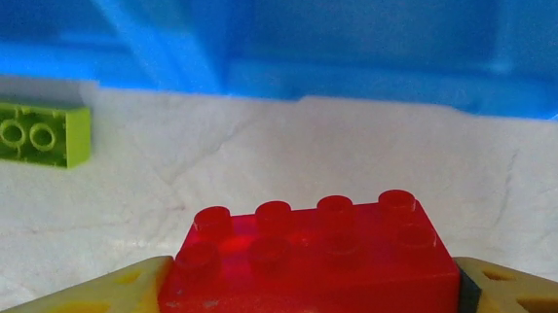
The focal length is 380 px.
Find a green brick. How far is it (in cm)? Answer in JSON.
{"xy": [46, 135], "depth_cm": 20.0}
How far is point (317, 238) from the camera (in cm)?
9.0
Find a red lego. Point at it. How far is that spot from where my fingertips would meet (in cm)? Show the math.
Where the fingertips would meet: pixel (313, 280), depth ≈ 9.3 cm
Red lego: pixel (341, 275), depth ≈ 7.9 cm
Ahead = object depth - fingertip depth = 7.9 - 9.3 = -1.4 cm
Right of the fingertips ≈ 0.6 cm
Down from the fingertips ≈ -0.6 cm
Straight-line distance = sqrt(ahead^2 + right^2 + down^2) = sqrt((-1.4)^2 + 0.6^2 + (-0.6)^2) = 1.6 cm
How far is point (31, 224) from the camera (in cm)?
23.2
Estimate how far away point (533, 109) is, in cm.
14.9
